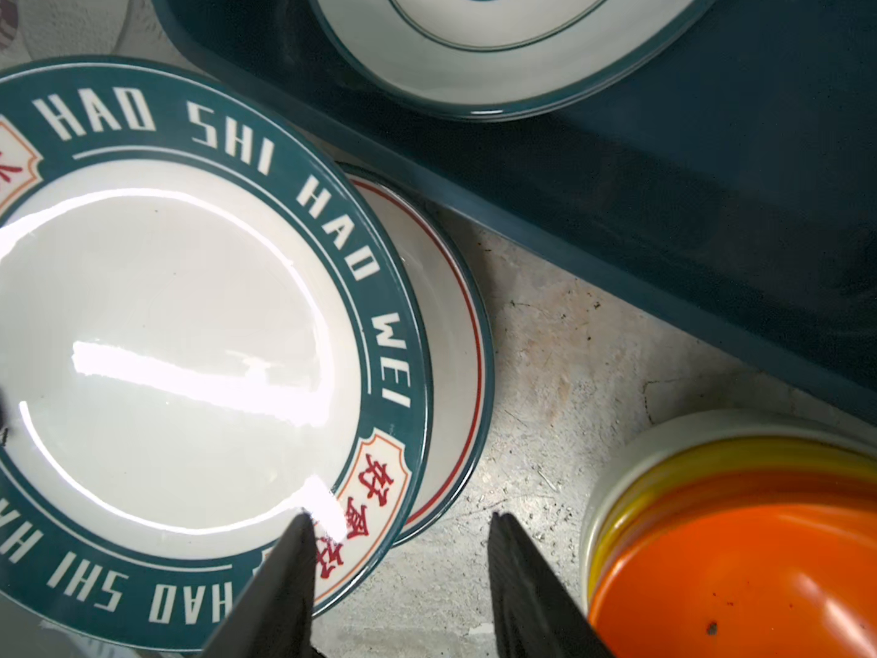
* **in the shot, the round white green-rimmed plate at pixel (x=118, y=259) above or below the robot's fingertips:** above
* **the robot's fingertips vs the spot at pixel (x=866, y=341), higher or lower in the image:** lower
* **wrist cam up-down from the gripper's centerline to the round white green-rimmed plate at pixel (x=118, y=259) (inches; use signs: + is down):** -1.2
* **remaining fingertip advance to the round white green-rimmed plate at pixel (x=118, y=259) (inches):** 3.2
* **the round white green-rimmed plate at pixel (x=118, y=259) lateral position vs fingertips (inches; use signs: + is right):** -4.0
